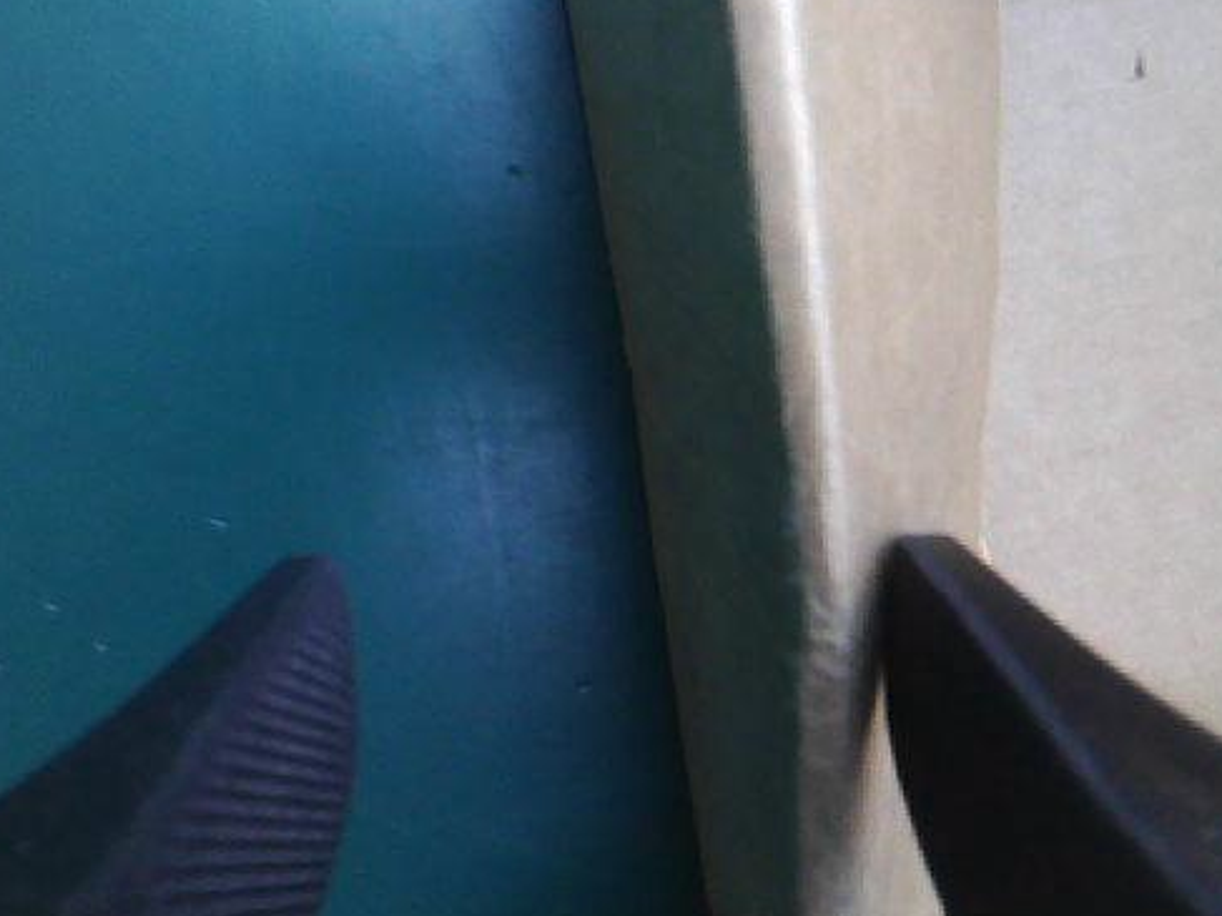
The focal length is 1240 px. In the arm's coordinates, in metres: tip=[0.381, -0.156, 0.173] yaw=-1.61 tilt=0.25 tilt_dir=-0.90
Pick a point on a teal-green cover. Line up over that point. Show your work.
Teal-green cover: at (111, 146)
Going straight down, the gripper lands at: (511, 399)
Offset right in the picture ≈ -0.058 m
Offset up in the picture ≈ 0.044 m
Picture right, in the arm's axes = (cos(yaw), sin(yaw)) = (cos(-1.61), sin(-1.61)) = (-0.039, -0.999)
Picture up, in the arm's axes = (-sin(yaw), cos(yaw)) = (0.999, -0.039)
Move = offset right * picture right + offset up * picture up = -0.058 * (-0.039, -0.999) + 0.044 * (0.999, -0.039) = (0.046, 0.056) m
New position = tip + move = (0.381, -0.156) + (0.046, 0.056) = (0.427, -0.100) m
Distance to move = sqrt(0.046^2 + 0.056^2) = 0.072 m
Already lined up (within 0.02 m)? 0.072 >= 0.02, so no
